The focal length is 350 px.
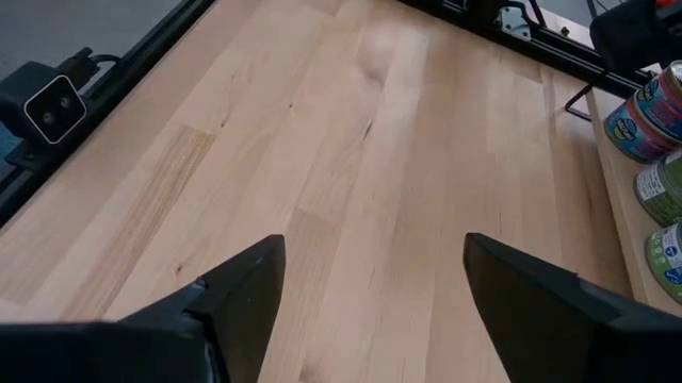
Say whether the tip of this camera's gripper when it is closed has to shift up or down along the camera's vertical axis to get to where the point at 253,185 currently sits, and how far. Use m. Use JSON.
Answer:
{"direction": "up", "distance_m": 0.025}

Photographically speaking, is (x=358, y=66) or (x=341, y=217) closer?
(x=341, y=217)

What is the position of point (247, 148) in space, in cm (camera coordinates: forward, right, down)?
(33.0, -8.6, -4.3)

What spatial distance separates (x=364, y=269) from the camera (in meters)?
0.299

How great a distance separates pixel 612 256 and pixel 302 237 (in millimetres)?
348

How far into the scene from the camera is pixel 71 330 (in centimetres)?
3.5

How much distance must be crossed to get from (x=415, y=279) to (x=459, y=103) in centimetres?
25.4

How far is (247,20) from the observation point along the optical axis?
1.397ft

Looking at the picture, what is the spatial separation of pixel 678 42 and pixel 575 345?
0.358 meters

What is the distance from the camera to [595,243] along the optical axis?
384 millimetres

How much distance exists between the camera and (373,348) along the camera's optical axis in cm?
26.8

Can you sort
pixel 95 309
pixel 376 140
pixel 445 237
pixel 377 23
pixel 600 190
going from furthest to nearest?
pixel 377 23
pixel 600 190
pixel 376 140
pixel 445 237
pixel 95 309

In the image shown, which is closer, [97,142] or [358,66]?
[97,142]

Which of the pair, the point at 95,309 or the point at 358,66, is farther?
the point at 358,66

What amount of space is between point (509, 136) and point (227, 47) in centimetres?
36.3

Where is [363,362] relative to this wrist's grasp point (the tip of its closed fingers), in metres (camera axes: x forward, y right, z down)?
(0.152, 0.009, 0.111)

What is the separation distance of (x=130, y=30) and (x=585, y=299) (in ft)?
1.491

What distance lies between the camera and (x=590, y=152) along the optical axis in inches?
18.34

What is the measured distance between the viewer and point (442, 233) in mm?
338

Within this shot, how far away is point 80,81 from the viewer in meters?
0.284

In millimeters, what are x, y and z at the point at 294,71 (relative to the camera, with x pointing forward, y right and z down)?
(399, -50, -140)

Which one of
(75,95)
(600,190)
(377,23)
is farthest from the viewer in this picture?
(377,23)

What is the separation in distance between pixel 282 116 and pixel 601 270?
0.378m

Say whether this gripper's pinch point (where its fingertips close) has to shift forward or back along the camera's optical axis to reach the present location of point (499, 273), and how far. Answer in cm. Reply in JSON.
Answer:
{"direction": "back", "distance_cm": 2.4}

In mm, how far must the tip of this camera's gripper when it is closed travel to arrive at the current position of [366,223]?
213

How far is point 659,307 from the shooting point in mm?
304

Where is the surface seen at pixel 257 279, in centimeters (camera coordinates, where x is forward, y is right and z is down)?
(8.1, -1.9, 2.0)
